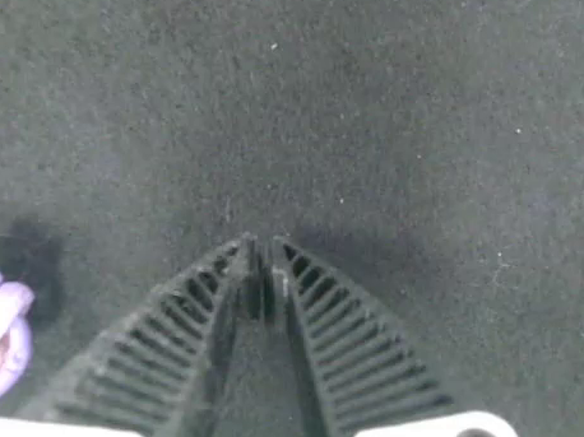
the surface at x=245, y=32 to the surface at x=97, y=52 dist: 3.7 cm
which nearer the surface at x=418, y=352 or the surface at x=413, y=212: the surface at x=418, y=352
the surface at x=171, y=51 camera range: 14.2 cm
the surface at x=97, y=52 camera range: 14.3 cm
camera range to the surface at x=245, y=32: 14.2 cm
